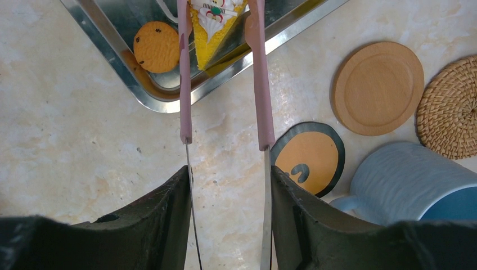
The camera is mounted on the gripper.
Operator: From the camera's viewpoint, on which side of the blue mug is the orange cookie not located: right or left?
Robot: Right.
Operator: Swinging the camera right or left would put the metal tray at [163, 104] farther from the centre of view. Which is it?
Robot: Right.
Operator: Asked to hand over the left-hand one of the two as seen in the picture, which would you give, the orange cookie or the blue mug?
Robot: The orange cookie.
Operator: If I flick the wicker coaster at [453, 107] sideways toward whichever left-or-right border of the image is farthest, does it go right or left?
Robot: Left.
